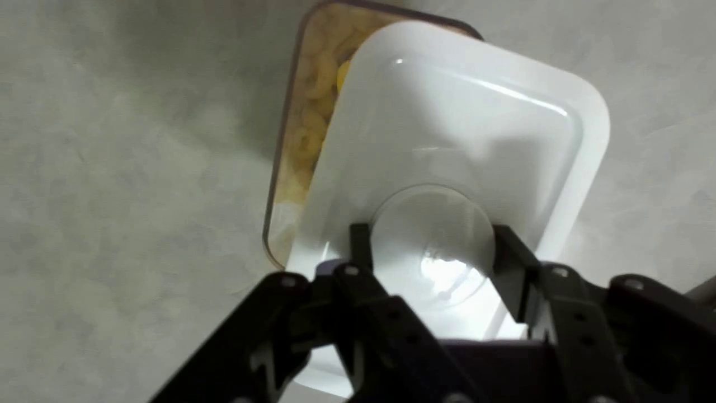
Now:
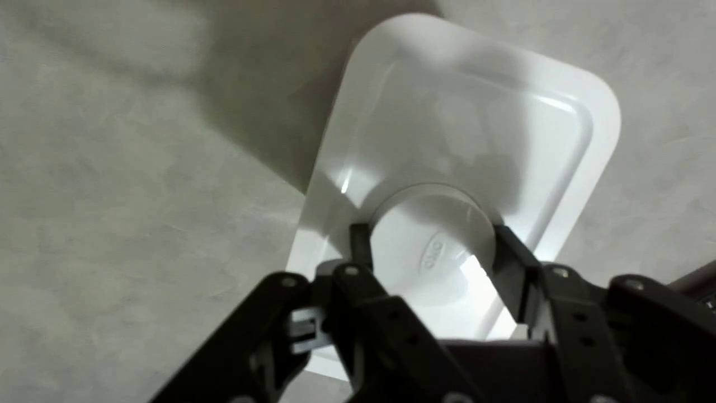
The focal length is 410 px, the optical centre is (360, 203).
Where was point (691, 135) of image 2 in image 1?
[676, 123]
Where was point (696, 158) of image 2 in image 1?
[688, 147]
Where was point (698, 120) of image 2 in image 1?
[679, 108]
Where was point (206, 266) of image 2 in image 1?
[229, 262]
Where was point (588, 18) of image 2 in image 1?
[546, 23]
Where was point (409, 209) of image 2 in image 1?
moved
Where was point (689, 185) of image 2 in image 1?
[688, 175]
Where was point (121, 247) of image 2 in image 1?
[162, 244]
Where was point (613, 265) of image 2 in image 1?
[624, 265]
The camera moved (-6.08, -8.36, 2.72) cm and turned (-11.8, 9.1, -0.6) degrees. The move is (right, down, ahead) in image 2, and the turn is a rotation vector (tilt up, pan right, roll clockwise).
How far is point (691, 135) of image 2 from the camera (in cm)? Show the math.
Same point in image 1: (676, 123)
Lens distortion: small
Corrected for the turn = (676, 123) rotated by (11.8, -9.1, 0.6) degrees = (599, 47)
Disparity in x = 599 − 691 = -92 px
Pixels from centre = 599 − 360 = 239 px
Depth = (focal length × move right − pixels from centre × move ahead) / disparity = (410 × (-6.08) − 239 × 2.72) / (-92) = (-2492.8 − 650.08) / (-92) = -3142.88 / (-92) = 34.2 cm
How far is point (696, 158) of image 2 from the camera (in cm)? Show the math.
Same point in image 1: (688, 147)
Lens distortion: small
Corrected for the turn = (688, 147) rotated by (11.8, -9.1, 0.6) degrees = (605, 71)
Disparity in x = 605 − 696 = -91 px
Pixels from centre = 605 − 360 = 245 px
Depth = (focal length × move right − pixels from centre × move ahead) / disparity = (410 × (-6.08) − 245 × 2.72) / (-91) = (-2492.8 − 666.4) / (-91) = -3159.2 / (-91) = 34.7 cm
